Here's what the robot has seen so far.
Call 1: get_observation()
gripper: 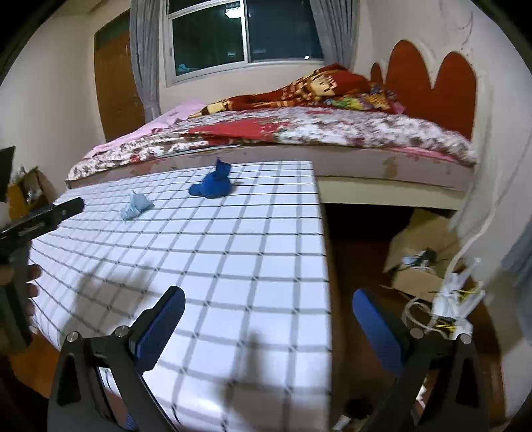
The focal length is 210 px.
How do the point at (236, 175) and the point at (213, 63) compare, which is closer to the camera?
the point at (236, 175)

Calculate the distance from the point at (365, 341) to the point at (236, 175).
61.6 cm

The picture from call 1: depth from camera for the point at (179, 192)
42.9 cm

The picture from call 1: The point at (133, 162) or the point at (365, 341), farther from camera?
the point at (133, 162)

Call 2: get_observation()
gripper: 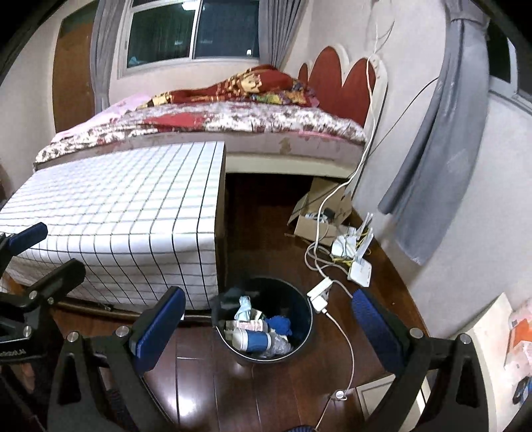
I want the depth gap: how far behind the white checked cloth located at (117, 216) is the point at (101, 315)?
18.0 cm

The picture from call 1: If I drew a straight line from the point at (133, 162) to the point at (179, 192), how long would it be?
38.5 cm

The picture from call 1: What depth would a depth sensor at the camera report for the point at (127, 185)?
53.1 cm

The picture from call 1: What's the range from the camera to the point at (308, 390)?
12.1 cm

